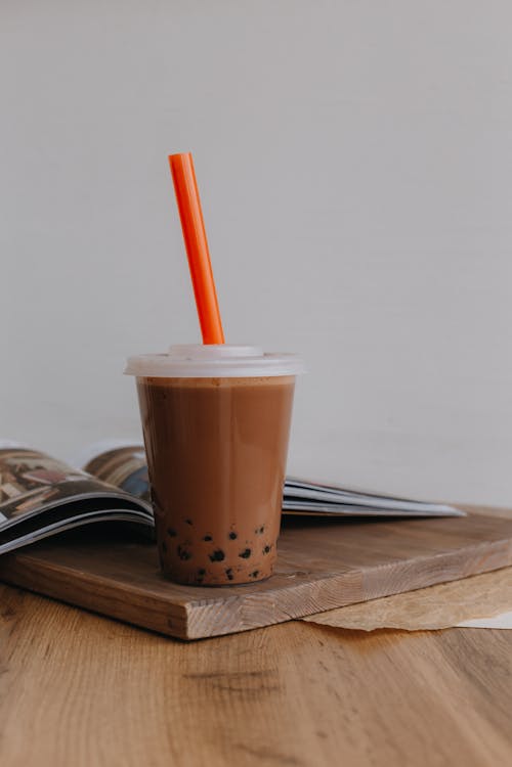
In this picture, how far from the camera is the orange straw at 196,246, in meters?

0.733m

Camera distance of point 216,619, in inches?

26.4in

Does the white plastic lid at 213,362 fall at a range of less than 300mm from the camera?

no

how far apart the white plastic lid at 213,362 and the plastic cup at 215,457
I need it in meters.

0.051m

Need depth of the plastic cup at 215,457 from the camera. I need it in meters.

0.699m

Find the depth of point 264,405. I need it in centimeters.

70.6cm

